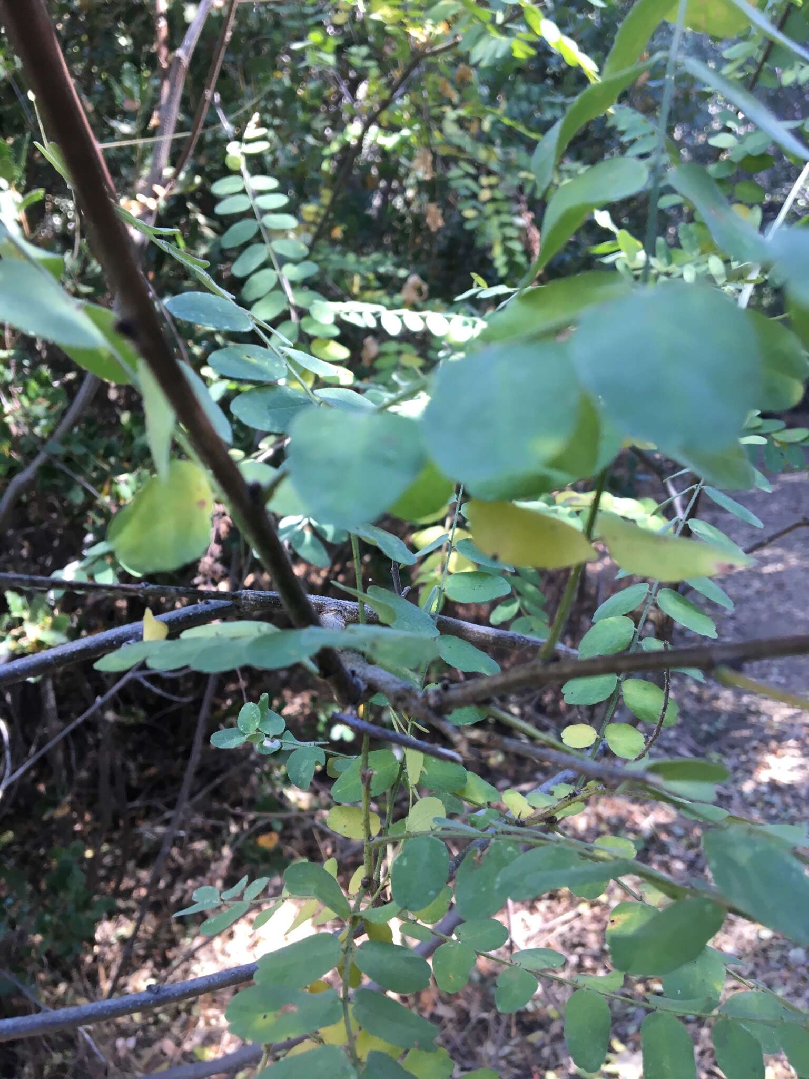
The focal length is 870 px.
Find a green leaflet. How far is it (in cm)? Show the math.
Pixel: (672, 367)
Edges: (579, 326), (756, 401)
Span in the image = sqrt((756 - 579)^2 + (401 - 326)^2) = 192 px
True span: about 2.6 cm
Distance from the camera = focal length * true span / span in the image = 870 * 2.6 / 192 = 11.8 cm
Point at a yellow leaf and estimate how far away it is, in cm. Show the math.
Pixel: (662, 552)
Edges: (601, 537), (751, 565)
Span in the image = sqrt((751 - 601)^2 + (565 - 537)^2) = 153 px
True span: about 2.8 cm
Distance from the camera = focal length * true span / span in the image = 870 * 2.8 / 153 = 15.9 cm
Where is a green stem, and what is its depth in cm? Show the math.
Pixel: (572, 578)
Edges: (546, 658), (607, 470)
Span in the image = sqrt((607 - 546)^2 + (658 - 470)^2) = 198 px
True span: about 3.7 cm
Distance from the camera = focal length * true span / span in the image = 870 * 3.7 / 198 = 16.3 cm
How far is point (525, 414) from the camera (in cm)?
12.2
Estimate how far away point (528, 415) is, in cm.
12.2
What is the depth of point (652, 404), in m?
0.114
